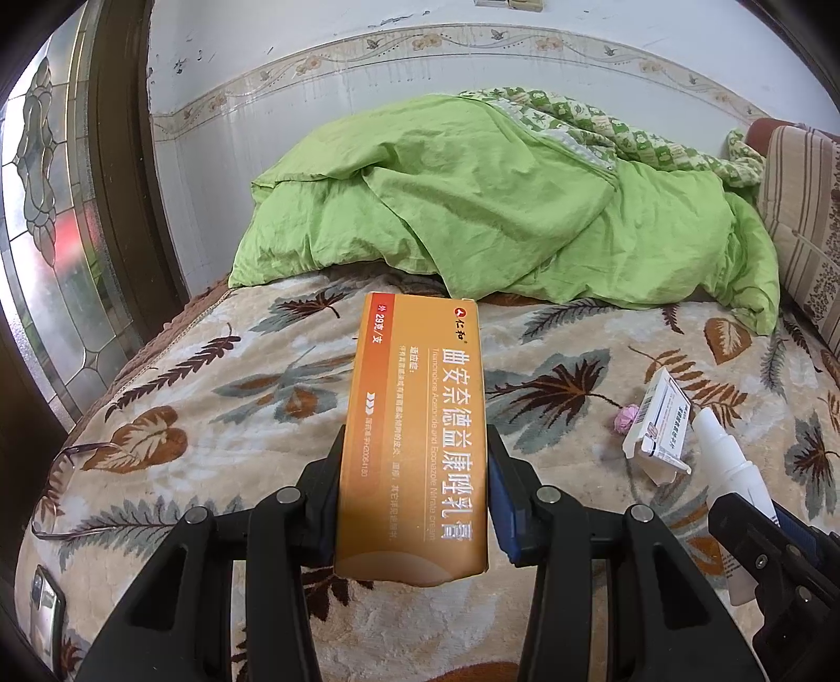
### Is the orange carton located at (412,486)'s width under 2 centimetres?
nope

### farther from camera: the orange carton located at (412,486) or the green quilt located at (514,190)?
green quilt

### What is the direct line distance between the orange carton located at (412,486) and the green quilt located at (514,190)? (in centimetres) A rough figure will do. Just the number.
42

